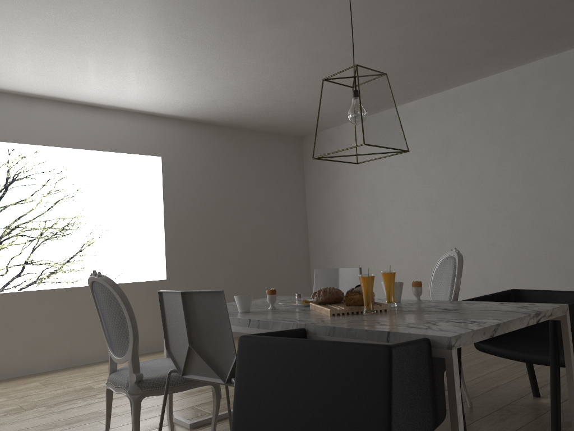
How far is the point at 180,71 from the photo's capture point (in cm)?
400

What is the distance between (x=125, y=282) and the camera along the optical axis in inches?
191

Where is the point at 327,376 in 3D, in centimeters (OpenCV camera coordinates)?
(11, 45, 139)

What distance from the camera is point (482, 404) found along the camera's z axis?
8.59 ft

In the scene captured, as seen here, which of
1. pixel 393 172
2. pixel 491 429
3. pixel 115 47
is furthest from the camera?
pixel 393 172

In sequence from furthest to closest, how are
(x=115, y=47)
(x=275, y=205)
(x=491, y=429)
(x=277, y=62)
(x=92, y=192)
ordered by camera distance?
(x=275, y=205), (x=92, y=192), (x=277, y=62), (x=115, y=47), (x=491, y=429)

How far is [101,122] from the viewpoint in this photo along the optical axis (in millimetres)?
4758

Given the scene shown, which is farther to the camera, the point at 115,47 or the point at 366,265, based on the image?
the point at 366,265

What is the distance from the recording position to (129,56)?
366 cm

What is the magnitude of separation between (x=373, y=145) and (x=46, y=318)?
3.49 metres

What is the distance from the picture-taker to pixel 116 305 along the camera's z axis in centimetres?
205

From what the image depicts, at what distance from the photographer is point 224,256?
551cm

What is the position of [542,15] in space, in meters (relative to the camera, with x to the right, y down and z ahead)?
(1.75, -1.37, 3.41)

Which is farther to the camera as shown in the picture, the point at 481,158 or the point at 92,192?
the point at 92,192

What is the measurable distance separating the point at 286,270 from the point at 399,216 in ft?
5.16

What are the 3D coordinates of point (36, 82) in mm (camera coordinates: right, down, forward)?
(-2042, -1079, 4047)

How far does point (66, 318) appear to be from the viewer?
14.3 ft

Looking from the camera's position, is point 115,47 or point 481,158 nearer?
point 115,47

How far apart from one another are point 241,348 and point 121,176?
4.06m

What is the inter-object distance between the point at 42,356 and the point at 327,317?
3227 millimetres

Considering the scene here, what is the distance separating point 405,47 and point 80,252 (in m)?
3.54

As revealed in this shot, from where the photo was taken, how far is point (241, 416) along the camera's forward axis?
5.12ft

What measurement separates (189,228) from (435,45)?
2.98 m
